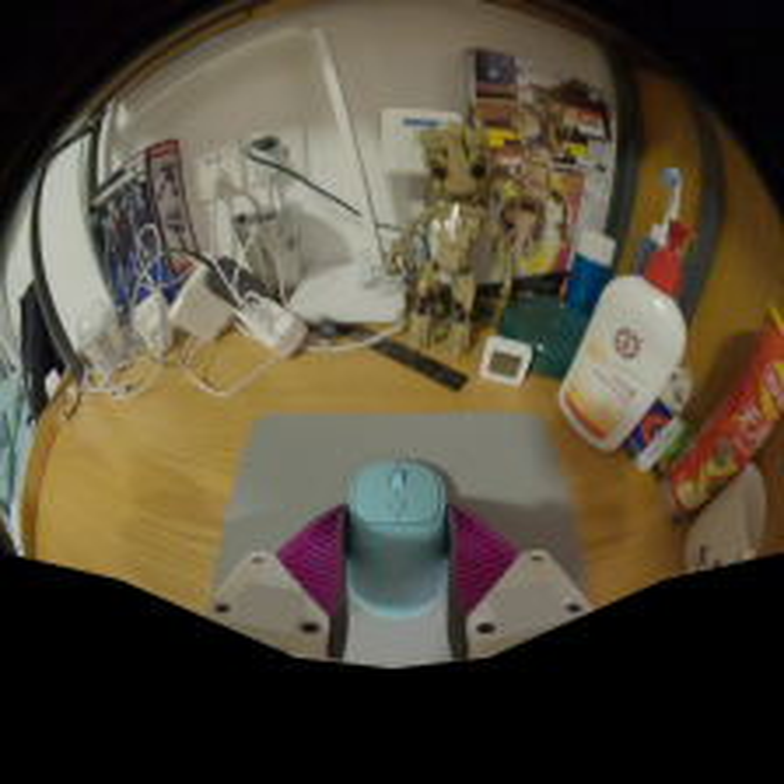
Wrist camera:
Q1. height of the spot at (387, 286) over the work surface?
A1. 0.028 m

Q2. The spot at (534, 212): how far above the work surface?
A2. 0.132 m

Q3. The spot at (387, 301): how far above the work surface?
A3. 0.020 m

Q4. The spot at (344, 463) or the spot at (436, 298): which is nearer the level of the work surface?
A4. the spot at (344, 463)

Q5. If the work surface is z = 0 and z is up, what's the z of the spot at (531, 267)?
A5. 0.054 m

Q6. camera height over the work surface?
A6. 0.208 m

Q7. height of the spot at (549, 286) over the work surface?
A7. 0.030 m

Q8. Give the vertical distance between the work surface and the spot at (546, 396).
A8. 0.000 m

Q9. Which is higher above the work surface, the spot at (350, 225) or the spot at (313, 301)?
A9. the spot at (350, 225)

